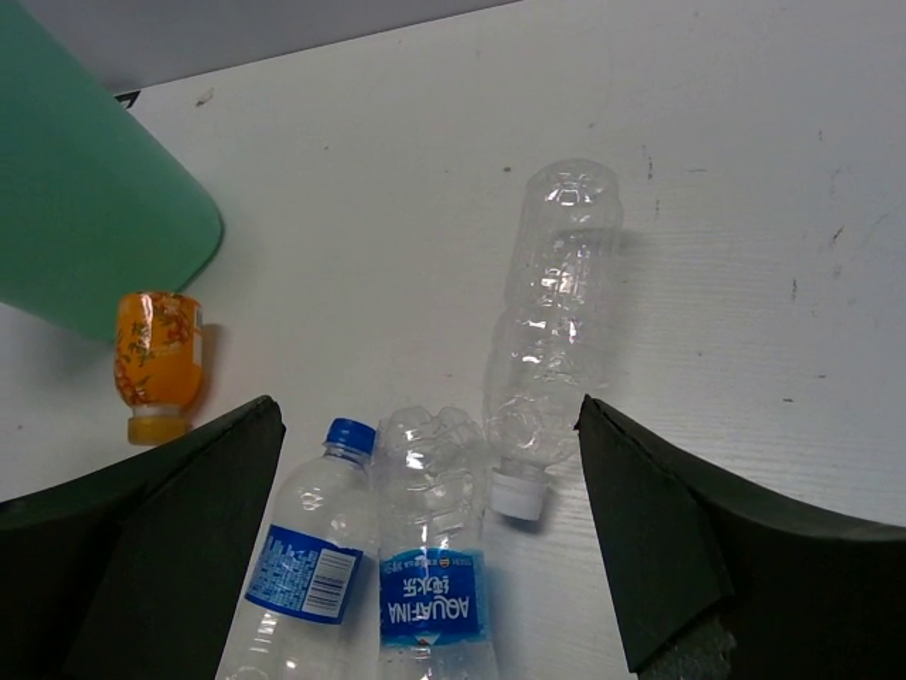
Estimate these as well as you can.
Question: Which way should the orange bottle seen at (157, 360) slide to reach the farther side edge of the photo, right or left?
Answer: Right.

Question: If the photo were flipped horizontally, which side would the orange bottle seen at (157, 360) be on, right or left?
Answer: Right.

